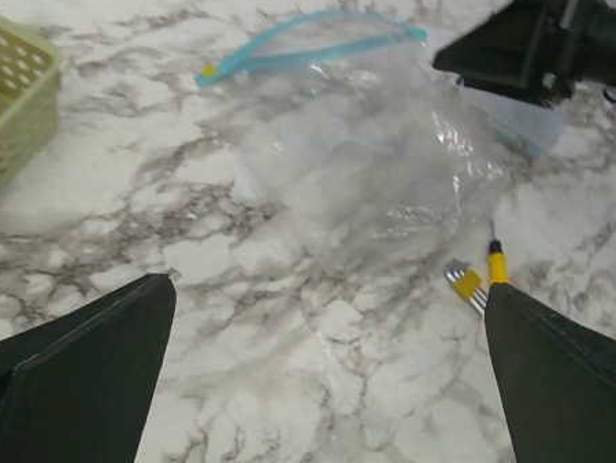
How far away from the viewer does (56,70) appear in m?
0.42

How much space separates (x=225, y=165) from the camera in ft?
1.71

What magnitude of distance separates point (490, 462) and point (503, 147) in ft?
1.21

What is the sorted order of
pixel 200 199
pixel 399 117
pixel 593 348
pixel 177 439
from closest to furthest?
pixel 593 348, pixel 177 439, pixel 200 199, pixel 399 117

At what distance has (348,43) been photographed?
651mm

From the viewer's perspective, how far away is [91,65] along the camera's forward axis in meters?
0.53

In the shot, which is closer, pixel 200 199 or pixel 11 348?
pixel 11 348

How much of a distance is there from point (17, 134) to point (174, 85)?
6.69 inches

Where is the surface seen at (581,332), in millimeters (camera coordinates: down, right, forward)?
(19, 53, 100)

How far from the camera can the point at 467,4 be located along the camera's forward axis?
2.524 ft

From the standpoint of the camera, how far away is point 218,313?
0.45 metres

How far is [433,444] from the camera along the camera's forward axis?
1.480 ft

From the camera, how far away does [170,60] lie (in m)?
0.56

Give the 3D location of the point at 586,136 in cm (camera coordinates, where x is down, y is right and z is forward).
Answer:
(-13.1, 38.4, 71.0)

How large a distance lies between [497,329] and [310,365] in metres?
0.34

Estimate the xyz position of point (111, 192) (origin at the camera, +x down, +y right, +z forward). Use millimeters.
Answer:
(-34, -168, 474)

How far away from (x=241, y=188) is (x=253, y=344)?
150 mm

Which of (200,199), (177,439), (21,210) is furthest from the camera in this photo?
(200,199)

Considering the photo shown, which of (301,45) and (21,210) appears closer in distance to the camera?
(21,210)

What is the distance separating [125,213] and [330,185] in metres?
0.20

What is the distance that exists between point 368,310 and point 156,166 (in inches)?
9.21

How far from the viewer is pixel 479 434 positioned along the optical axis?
0.47 m
